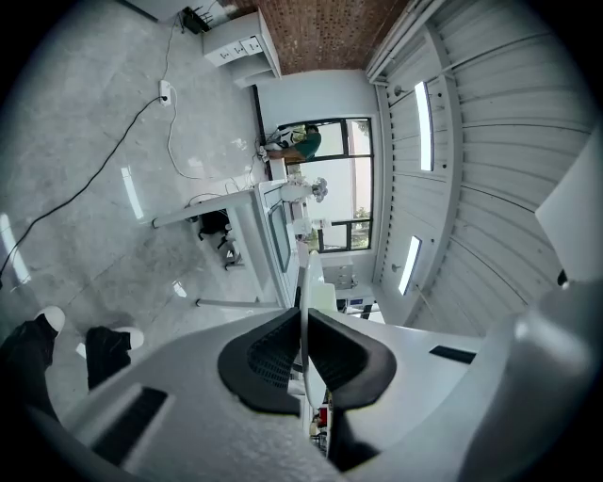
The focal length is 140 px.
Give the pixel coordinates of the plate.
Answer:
(304, 281)

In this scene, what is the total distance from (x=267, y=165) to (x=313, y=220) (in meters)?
1.699

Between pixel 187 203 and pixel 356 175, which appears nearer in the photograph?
pixel 187 203

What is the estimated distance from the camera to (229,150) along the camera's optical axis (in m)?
1.592

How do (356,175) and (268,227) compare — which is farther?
(356,175)

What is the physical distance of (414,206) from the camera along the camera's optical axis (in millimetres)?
2310

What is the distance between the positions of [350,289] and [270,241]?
14.637ft

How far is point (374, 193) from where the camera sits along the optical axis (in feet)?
11.406

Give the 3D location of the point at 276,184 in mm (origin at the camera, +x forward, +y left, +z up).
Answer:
(804, 147, 328)

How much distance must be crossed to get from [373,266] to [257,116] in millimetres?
5151

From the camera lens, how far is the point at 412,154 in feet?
6.687

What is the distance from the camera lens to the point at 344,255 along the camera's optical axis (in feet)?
13.555

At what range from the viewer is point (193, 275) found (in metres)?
0.993

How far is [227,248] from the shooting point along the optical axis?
4.928 feet

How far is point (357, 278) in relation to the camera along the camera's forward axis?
438.1 centimetres

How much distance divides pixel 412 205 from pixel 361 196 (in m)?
1.439

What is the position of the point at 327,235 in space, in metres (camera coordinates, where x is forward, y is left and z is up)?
(4.187, -0.773, 0.101)

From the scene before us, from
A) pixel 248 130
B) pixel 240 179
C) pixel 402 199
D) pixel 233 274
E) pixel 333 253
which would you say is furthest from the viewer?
pixel 333 253
